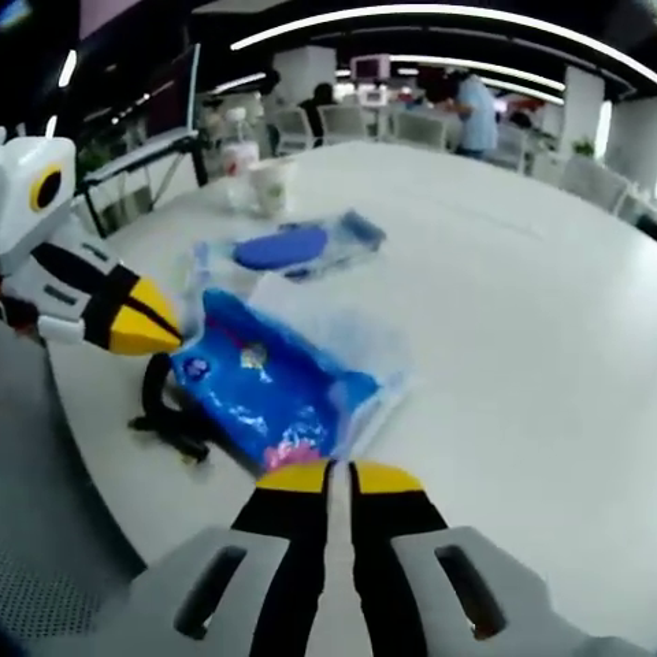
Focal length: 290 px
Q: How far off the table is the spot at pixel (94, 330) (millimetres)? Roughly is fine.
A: 81
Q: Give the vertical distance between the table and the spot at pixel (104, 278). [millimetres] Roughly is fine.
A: 93
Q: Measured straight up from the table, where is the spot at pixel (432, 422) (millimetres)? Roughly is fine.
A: 0
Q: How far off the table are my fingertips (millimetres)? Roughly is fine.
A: 33
